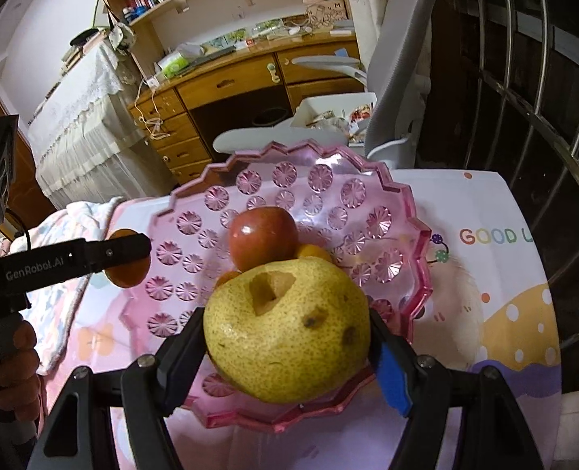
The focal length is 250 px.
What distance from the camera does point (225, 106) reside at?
1278 millimetres

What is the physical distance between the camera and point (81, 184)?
1276 millimetres

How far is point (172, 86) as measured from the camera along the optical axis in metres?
0.887

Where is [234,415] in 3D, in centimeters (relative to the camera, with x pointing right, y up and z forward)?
(-3.2, -10.6, 11.5)

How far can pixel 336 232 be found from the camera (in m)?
0.238

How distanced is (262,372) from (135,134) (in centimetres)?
151.6

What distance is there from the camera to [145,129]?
1.070m

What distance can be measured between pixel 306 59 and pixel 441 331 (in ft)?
2.780

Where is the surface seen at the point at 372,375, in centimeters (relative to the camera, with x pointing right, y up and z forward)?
(4.5, -7.6, 11.3)

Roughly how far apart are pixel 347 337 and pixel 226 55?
4.142 ft

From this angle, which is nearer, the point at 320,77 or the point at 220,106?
the point at 320,77

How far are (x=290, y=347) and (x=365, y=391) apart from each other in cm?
13.4

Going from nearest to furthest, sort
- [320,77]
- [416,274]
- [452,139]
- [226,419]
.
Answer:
[226,419]
[416,274]
[452,139]
[320,77]

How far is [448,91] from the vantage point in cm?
51.8

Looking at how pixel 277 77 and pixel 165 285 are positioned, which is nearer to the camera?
pixel 165 285

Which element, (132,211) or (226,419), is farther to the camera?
(132,211)

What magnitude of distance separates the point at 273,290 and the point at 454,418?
184 millimetres

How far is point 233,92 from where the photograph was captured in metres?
0.918

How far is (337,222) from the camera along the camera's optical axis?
0.787 ft

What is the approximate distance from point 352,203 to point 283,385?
185 mm

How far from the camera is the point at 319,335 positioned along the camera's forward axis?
0.077 metres

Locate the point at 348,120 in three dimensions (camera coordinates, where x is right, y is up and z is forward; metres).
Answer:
(0.180, 0.349, 0.681)

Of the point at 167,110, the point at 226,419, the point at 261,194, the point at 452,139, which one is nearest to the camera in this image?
the point at 226,419
